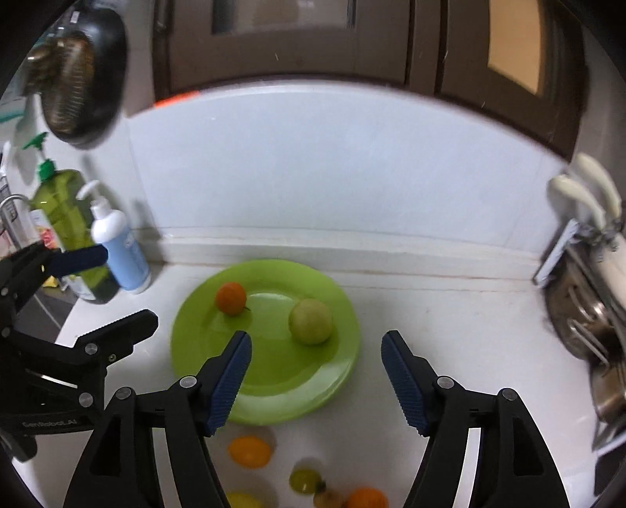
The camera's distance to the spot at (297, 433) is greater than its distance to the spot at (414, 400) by 12 cm.
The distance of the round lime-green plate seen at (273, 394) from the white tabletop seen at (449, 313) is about 25 cm.
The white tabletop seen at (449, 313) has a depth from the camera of 30 cm.
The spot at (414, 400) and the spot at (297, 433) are 17 cm apart.
